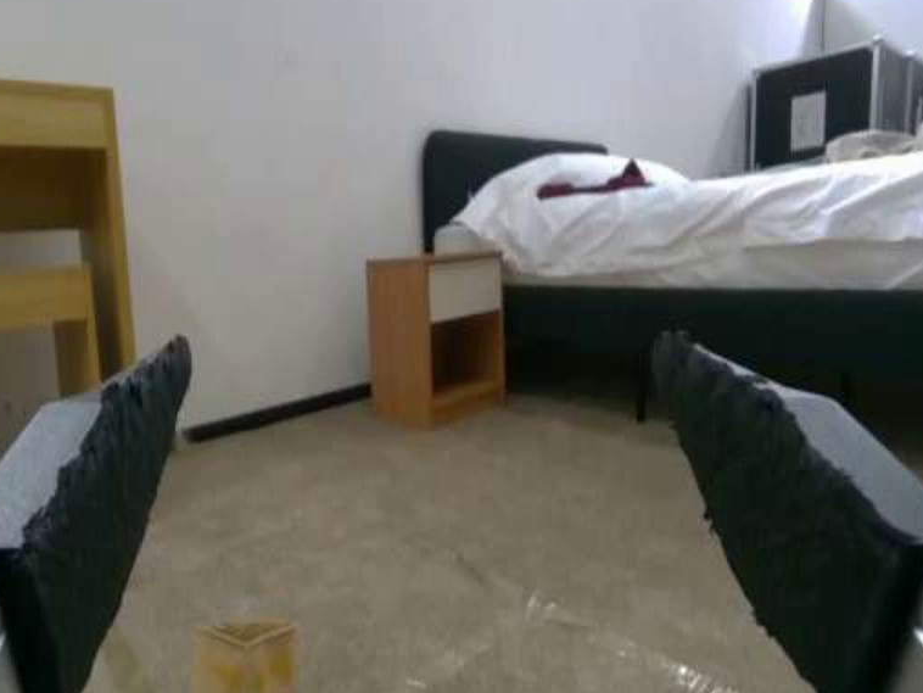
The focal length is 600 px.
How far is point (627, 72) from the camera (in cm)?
348.4
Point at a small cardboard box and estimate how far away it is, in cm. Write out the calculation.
Pixel: (245, 670)
Opposite edges: (191, 673), (297, 673)
Size in the image = 297 − 191 = 106 px
True size ≈ 14.8 cm
Depth = focal length × true size ÷ size in the image = 600 × 14.8 ÷ 106 = 83.8 cm
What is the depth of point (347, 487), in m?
1.589
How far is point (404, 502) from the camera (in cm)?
147.5
